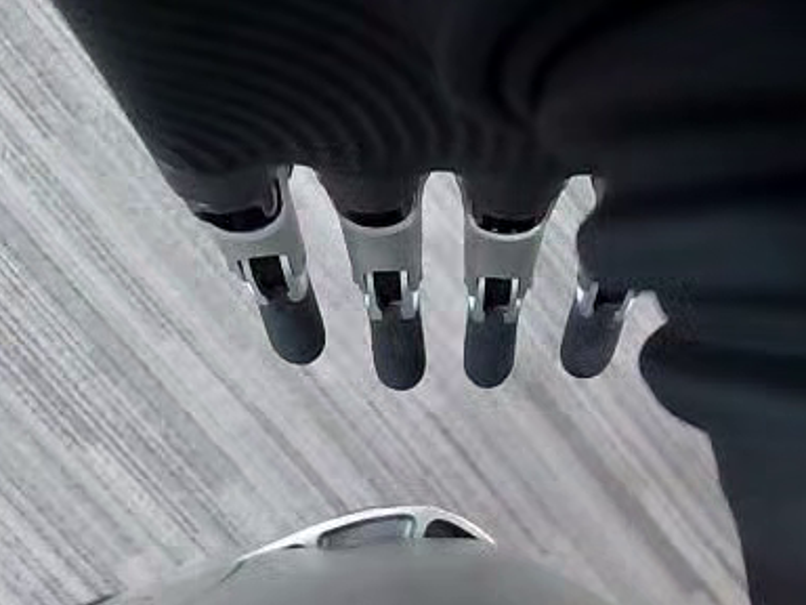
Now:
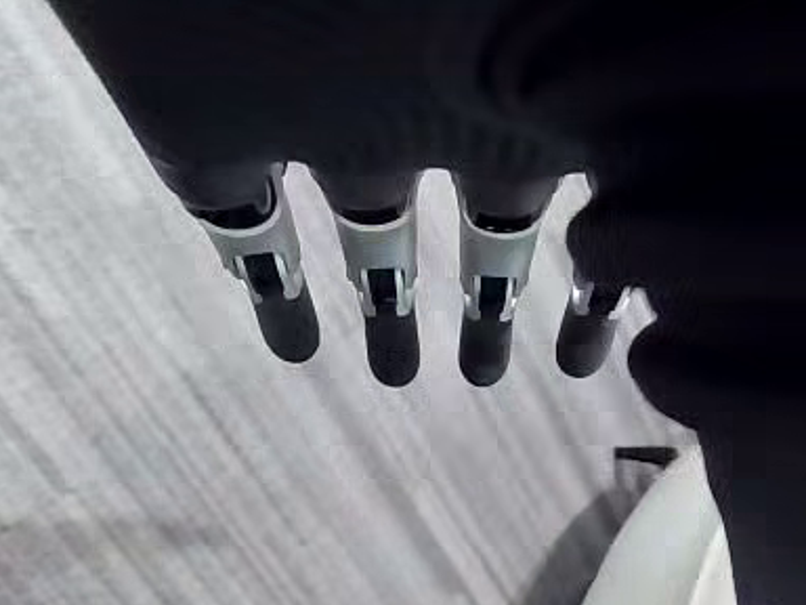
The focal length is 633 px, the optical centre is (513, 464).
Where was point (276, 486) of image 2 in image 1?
[523, 501]
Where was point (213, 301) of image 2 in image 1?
[457, 348]
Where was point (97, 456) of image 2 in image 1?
[390, 489]
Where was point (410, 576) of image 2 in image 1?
[646, 576]
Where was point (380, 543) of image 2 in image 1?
[616, 546]
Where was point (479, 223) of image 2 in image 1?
on the gripper
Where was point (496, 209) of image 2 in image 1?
on the gripper
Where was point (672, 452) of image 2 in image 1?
out of view
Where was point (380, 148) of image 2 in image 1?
on the gripper
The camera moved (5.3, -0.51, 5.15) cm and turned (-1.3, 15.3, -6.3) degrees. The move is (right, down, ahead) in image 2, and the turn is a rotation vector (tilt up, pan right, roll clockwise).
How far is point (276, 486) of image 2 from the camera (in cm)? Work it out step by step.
Same point in image 1: (523, 501)
Lens distortion: small
With the camera's turn undone = (523, 501) rotated by (1.3, -15.3, 6.3) degrees = (347, 479)
Parallax in x = 347 - 276 = 71 px
Pixels from centre = 347 - 513 = -166 px
Depth = (focal length * move right - pixels from centre * move ahead) / parallax = (633 * 5.3 - (-166) * 5.15) / 71 = (3354.9 - (-854.9)) / 71 = 4209.8 / 71 = 59.3 cm
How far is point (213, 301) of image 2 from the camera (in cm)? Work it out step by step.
Same point in image 1: (457, 348)
Lens distortion: small
With the camera's turn undone = (457, 348) rotated by (1.3, -15.3, 6.3) degrees = (293, 310)
Parallax in x = 293 - 213 = 80 px
Pixels from centre = 293 - 513 = -220 px
Depth = (focal length * move right - pixels from centre * move ahead) / parallax = (633 * 5.3 - (-220) * 5.15) / 80 = (3354.9 - (-1133)) / 80 = 4487.9 / 80 = 56.1 cm
